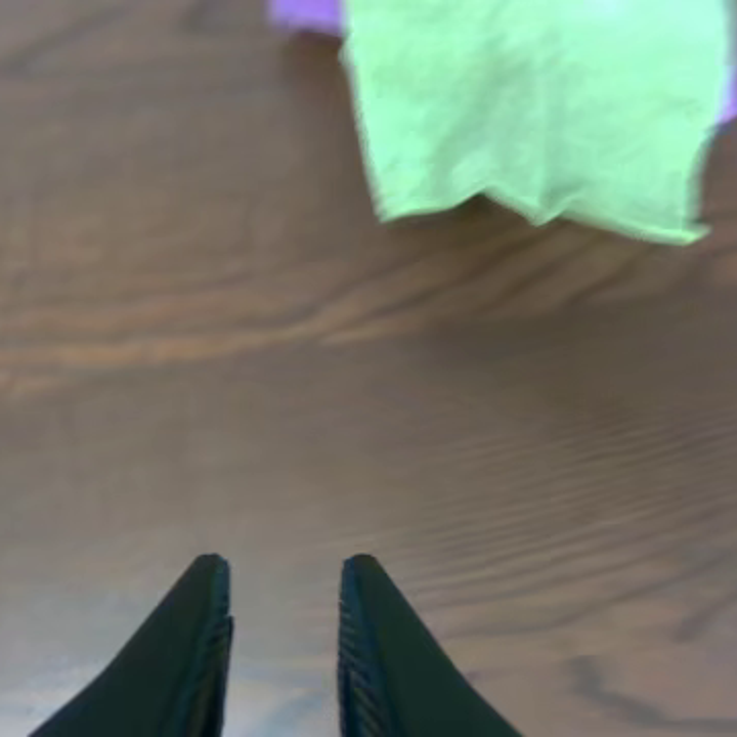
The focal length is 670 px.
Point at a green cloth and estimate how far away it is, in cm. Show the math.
Pixel: (541, 101)
Edges: (359, 121), (715, 121)
Apparent span = 715 - 359 = 356 px
Physical span: about 20.9 cm
Depth = focal length * physical span / apparent span = 670 * 20.9 / 356 = 39.3 cm
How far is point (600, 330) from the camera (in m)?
0.375
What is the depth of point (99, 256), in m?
0.418
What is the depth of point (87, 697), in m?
0.057
